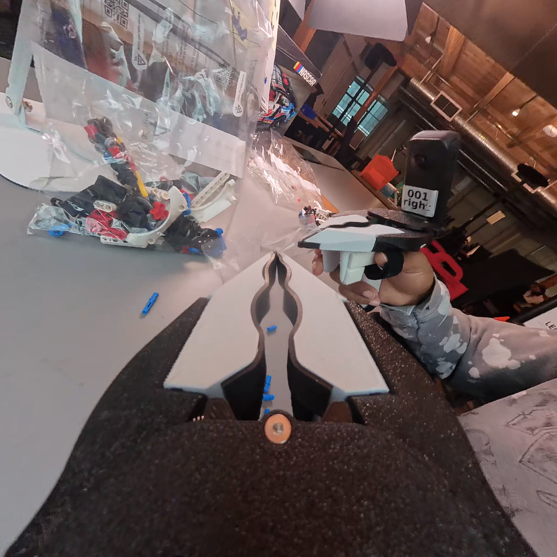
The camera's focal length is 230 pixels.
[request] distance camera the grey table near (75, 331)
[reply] About 17.2 centimetres.
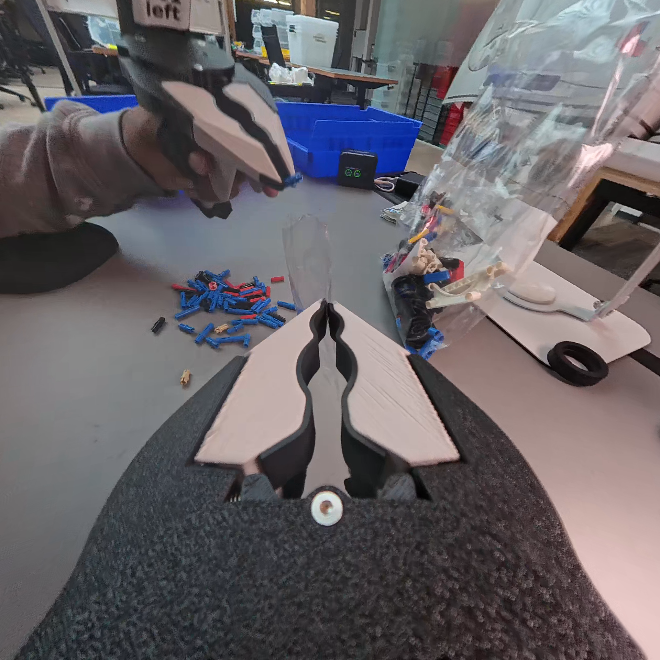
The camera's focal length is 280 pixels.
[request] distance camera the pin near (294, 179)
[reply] About 17.4 centimetres.
